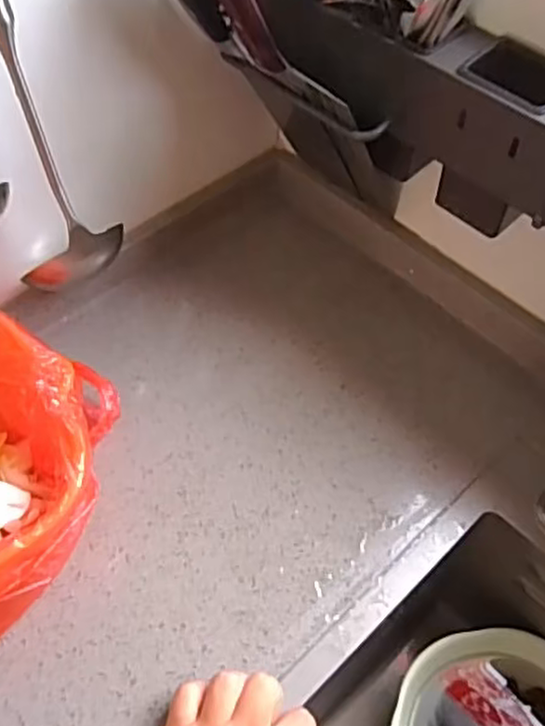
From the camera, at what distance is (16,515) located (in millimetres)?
490

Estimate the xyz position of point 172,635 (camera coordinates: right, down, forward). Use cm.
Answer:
(-7.1, 19.5, 48.6)

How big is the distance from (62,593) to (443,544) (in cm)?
28.9

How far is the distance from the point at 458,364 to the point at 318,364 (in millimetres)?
126

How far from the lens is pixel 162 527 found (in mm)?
532

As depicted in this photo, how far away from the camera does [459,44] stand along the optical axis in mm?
482

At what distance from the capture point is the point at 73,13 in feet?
1.54

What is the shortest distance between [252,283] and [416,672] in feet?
1.27

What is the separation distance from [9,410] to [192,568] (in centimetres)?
18.1

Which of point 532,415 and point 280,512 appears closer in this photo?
point 280,512

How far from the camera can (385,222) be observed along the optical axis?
686 millimetres

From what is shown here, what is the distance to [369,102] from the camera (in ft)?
1.73

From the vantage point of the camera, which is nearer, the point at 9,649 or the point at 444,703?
the point at 9,649

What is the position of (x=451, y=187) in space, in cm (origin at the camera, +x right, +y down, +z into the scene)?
(13.9, -13.6, 55.0)

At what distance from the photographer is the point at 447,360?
2.091 ft

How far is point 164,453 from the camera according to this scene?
57.1 cm

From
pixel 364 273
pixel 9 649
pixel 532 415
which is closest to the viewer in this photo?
pixel 9 649

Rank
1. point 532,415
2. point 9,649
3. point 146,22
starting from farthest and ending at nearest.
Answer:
point 532,415 > point 146,22 > point 9,649

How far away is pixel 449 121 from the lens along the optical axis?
49.1 cm

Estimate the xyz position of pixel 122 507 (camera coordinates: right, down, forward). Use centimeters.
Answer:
(-11.9, 11.5, 54.2)

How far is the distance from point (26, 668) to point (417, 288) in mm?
478

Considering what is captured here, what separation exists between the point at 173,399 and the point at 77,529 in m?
0.15

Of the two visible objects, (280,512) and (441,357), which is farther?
(441,357)
